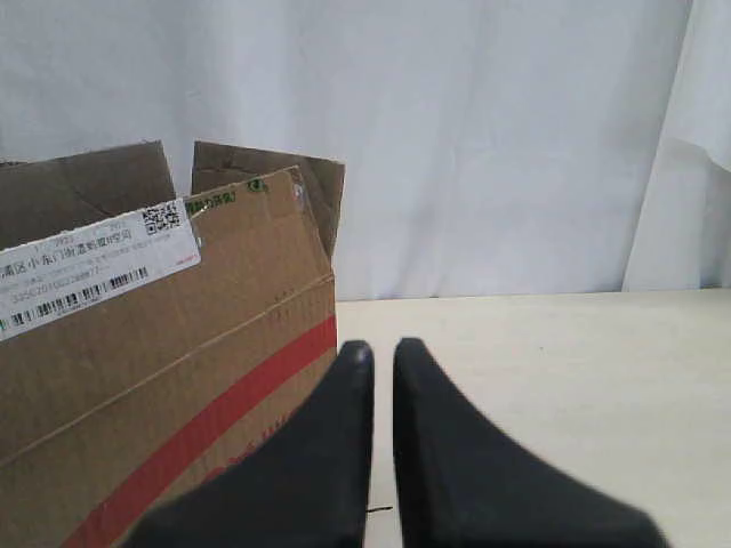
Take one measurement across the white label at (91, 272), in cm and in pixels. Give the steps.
Physical span ~ 2.9 cm
Edges: (75, 230), (103, 300)
Span in the image = sqrt((103 - 75)**2 + (300 - 230)**2) = 75 px
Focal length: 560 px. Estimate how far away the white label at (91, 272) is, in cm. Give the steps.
Distance from the camera = focal length * physical span / span in the image = 560 * 2.9 / 75 = 21.7 cm
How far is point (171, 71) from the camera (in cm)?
60.1
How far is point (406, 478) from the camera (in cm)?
9.4
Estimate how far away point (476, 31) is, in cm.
59.6
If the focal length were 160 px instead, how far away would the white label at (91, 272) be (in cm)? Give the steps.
Distance from the camera = focal length * physical span / span in the image = 160 * 2.9 / 75 = 6.2 cm
